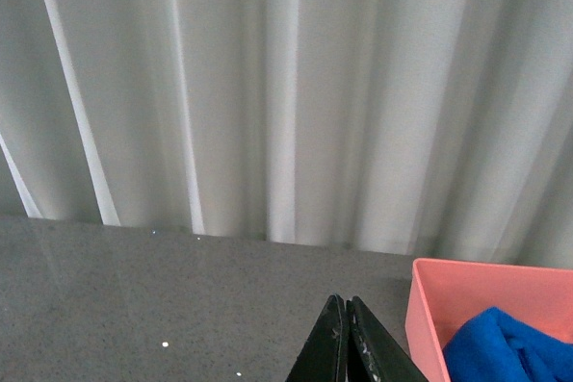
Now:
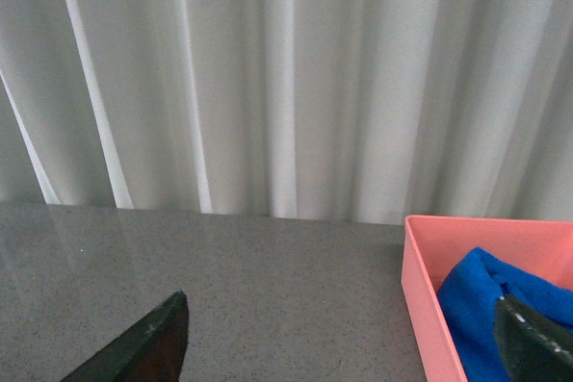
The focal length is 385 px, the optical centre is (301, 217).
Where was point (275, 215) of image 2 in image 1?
[272, 238]
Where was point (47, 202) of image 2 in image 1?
[29, 215]
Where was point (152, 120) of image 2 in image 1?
[141, 135]
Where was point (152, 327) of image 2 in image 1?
on the gripper
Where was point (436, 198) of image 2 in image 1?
[445, 226]
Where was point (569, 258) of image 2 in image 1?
out of view
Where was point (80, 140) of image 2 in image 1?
[63, 151]
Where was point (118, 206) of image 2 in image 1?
[105, 222]
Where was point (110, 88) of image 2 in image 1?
[94, 100]
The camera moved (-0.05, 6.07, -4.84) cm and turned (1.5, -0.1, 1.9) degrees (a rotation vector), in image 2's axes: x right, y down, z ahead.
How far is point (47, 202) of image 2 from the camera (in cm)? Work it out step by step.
In image 1: (29, 215)
Lens distortion: small
Without the rotation = (29, 215) rotated by (-1.5, 0.1, -1.9) degrees = (30, 234)
Parallax in y = 234 − 202 = 32 px
Pixels from centre = 234 − 217 = 17 px
Depth = (focal length × move down − pixels from centre × move ahead) / parallax = (385 × 6.07 − 17 × (-4.84)) / 32 = (2336.95 − (-82.28)) / 32 = 2419.23 / 32 = 75.6 cm
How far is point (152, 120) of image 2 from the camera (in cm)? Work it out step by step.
In image 1: (141, 135)
Lens distortion: small
Without the rotation = (141, 135) rotated by (-1.5, 0.1, -1.9) degrees = (140, 151)
Parallax in y = 151 − 120 = 31 px
Pixels from centre = 151 − 217 = -66 px
Depth = (focal length × move down − pixels from centre × move ahead) / parallax = (385 × 6.07 − (-66) × (-4.84)) / 31 = (2336.95 − 319.44) / 31 = 2017.51 / 31 = 65.1 cm
